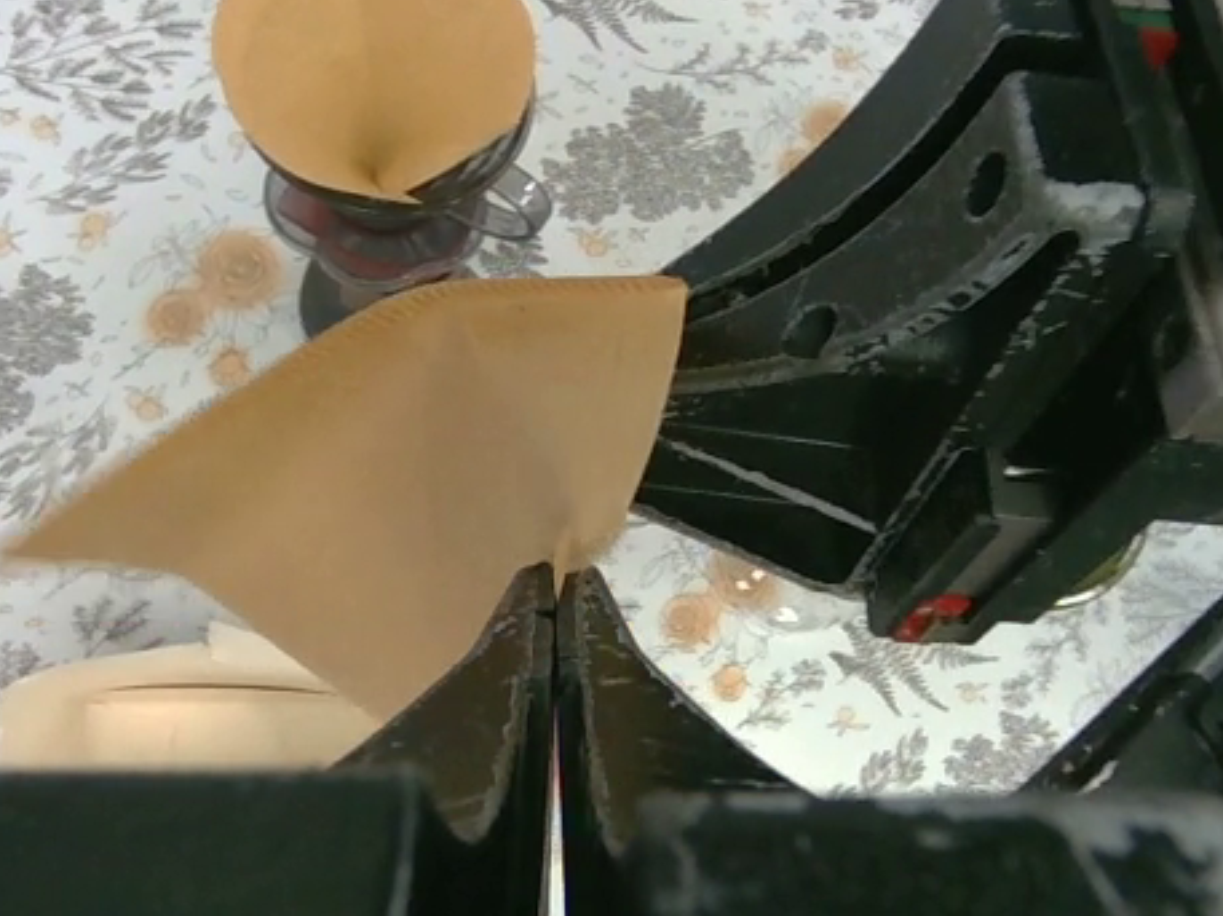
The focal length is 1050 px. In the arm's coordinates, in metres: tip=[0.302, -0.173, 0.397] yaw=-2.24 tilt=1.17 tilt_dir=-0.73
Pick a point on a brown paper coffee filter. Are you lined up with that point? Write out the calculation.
Brown paper coffee filter: pixel (373, 41)
Spot straight below the gripper: (449, 724)
Gap right in the image ≈ -0.045 m
Gap up in the image ≈ 0.241 m
Image right, in the arm's axes = (cos(yaw), sin(yaw)) = (cos(-2.24), sin(-2.24)) = (-0.620, -0.784)
Image up, in the arm's axes = (-sin(yaw), cos(yaw)) = (0.784, -0.620)
Move = gap right × image right + gap up × image up = -0.045 × (-0.620, -0.784) + 0.241 × (0.784, -0.620) = (0.217, -0.114) m
Goal = tip + move = (0.302, -0.173) + (0.217, -0.114) = (0.519, -0.287) m
Distance to move = √(0.217² + (-0.114)²) = 0.245 m
Lined up (within 0.02 m)? 0.245 ≥ 0.02, so no
